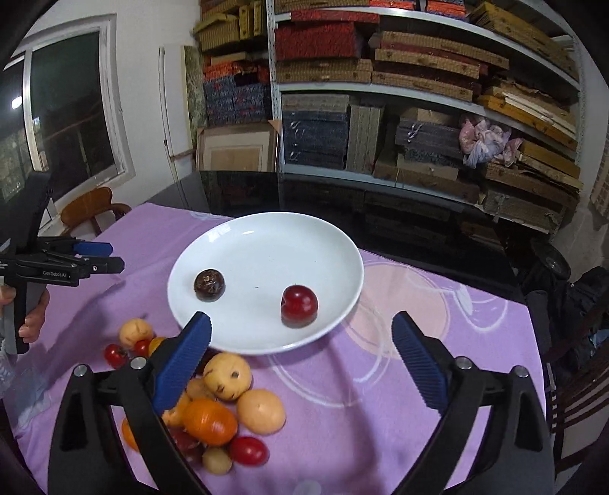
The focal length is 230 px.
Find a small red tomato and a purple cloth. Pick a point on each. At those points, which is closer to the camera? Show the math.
Small red tomato: pixel (299, 301), depth ≈ 23.8 cm
Purple cloth: pixel (358, 425), depth ≈ 16.3 cm
Compare the depths: 16.3 < 23.8
Answer: purple cloth
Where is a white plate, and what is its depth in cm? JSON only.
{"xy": [263, 253], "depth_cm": 35.8}
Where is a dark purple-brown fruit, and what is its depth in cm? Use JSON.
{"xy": [210, 281], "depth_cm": 28.2}
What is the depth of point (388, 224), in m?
1.33
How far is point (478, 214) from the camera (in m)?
1.02
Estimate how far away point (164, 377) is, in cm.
6.2
